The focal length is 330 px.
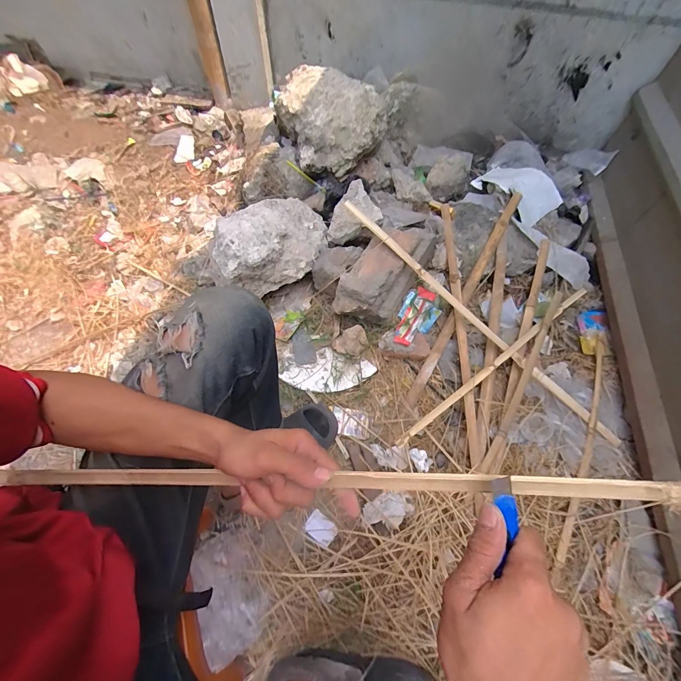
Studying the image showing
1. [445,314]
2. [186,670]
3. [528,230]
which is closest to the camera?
[186,670]

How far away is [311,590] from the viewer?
650 mm

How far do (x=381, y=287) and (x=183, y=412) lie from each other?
598mm

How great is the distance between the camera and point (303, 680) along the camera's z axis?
1.731 ft

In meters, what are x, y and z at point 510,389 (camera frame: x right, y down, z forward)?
(0.431, 0.125, 0.825)

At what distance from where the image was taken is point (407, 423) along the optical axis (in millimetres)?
819

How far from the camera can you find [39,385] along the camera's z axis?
341 mm

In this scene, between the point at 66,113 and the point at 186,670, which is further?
the point at 66,113

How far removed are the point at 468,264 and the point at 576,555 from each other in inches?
30.13

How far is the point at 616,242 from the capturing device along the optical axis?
3.348 feet

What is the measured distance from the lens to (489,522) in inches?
9.38

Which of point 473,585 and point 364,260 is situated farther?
point 364,260

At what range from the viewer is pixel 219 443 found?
12.82 inches

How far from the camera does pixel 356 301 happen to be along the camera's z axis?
0.851 meters

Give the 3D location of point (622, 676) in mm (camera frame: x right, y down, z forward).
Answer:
(501, 596, 577)

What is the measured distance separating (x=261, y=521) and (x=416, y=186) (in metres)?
1.086

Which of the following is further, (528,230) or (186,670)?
(528,230)

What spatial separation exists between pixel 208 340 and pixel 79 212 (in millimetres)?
1059

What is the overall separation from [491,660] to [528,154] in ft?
4.659

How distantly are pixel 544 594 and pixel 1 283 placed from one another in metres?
1.407

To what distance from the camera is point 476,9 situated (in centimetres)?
101.6

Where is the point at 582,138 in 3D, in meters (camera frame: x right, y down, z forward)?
(0.883, -0.740, 1.189)

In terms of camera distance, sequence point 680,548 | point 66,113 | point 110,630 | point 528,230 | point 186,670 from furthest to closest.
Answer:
point 66,113 > point 528,230 > point 680,548 > point 186,670 > point 110,630
